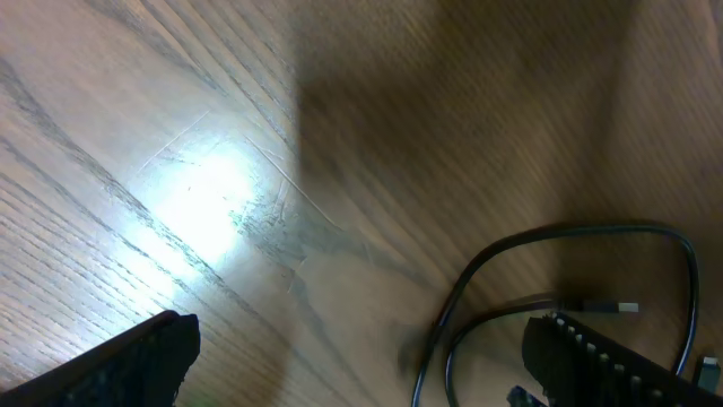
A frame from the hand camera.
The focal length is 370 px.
Give me the direct distance from the surface at [565, 68] to the surface at [552, 199].
1: 1.9 centimetres
2: 3.6 centimetres
3: 6.6 centimetres
4: 1.1 centimetres

3

Of the surface at [684, 263] and the surface at [565, 68], which one is farther from the camera?
1: the surface at [565, 68]
2: the surface at [684, 263]

2

If I'm looking through this camera, how far away is the surface at [43, 306]?
1: 18.1 centimetres
2: 9.1 centimetres

1

